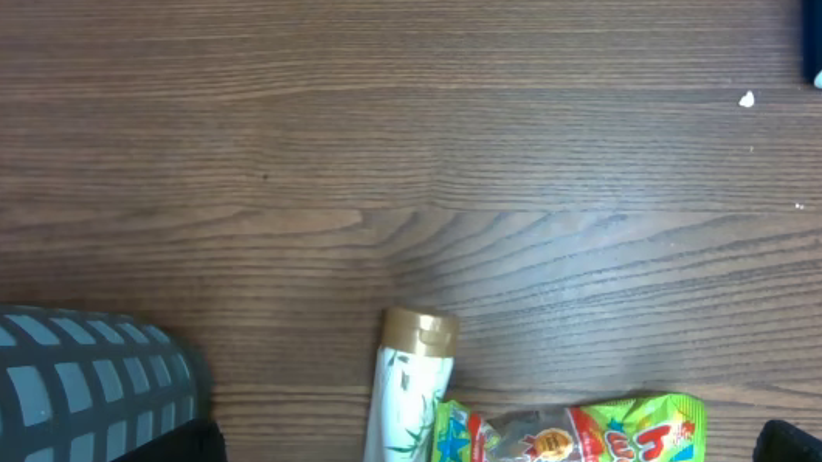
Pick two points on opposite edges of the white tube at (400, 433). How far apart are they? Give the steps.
True size ≈ 4.0 cm
Edges: (366, 426), (428, 440)
Size in pixels = √((428 − 366)² + (440 − 426)²) = 64 px
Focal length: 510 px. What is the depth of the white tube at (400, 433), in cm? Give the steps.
Distance from the camera = focal length × true size ÷ size in pixels = 510 × 4.0 ÷ 64 = 31.9 cm
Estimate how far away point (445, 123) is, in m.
0.36
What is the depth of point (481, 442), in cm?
30.9
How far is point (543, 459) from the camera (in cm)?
30.5
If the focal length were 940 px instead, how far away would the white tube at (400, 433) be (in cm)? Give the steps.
Distance from the camera = focal length × true size ÷ size in pixels = 940 × 4.0 ÷ 64 = 58.8 cm
